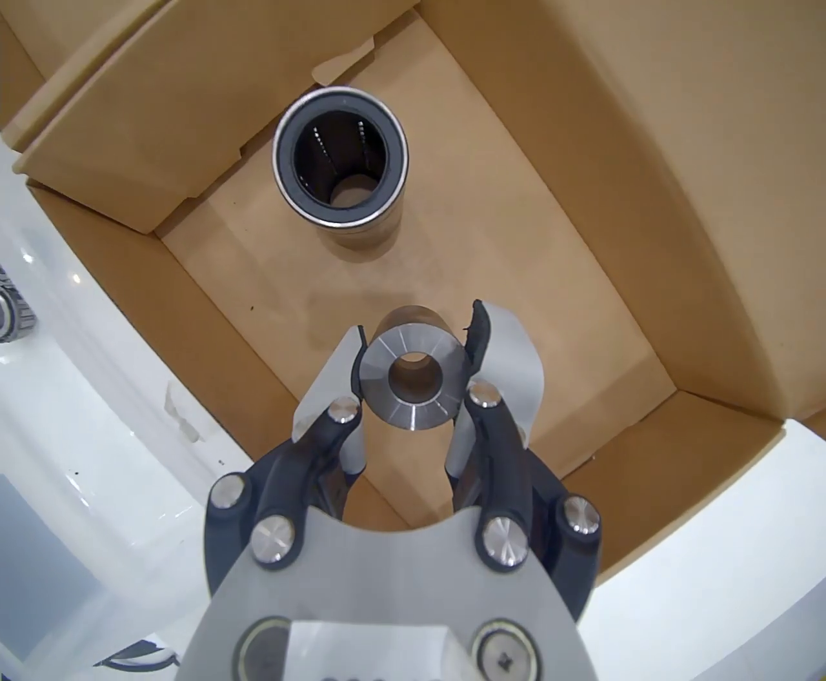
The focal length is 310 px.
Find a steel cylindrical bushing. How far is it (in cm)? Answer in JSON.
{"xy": [339, 148], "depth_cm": 13.7}
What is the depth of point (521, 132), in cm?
15.7
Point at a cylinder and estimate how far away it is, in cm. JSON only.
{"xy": [405, 398], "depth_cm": 10.9}
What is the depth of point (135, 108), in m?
0.12
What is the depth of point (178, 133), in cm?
14.4
